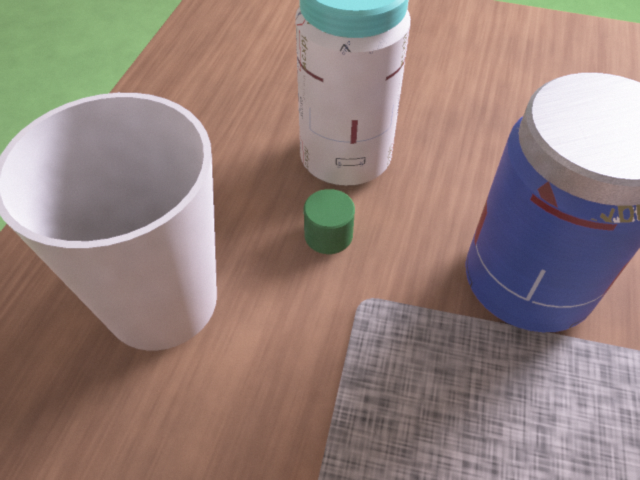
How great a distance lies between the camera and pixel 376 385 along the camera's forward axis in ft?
0.96

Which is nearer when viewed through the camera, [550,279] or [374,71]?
[550,279]

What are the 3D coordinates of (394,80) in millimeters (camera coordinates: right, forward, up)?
(40, 316, 86)

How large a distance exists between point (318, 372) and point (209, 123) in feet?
0.66

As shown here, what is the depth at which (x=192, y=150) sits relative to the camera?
0.26 meters

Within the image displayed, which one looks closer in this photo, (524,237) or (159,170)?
(524,237)

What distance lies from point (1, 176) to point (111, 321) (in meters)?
0.08

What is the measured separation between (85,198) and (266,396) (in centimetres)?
13.2

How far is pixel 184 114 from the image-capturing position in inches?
10.00

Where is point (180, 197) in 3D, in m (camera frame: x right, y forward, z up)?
(-0.071, 0.298, 0.022)

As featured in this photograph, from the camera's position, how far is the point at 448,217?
0.36 m

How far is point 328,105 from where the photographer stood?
320 mm

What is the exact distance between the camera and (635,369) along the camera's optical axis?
29.8cm

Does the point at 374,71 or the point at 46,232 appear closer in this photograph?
the point at 46,232

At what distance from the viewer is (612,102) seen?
0.798 feet

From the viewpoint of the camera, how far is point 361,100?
314mm

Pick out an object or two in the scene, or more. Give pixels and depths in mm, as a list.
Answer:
- cup (115,192): 296 mm

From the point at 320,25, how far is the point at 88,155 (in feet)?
0.42
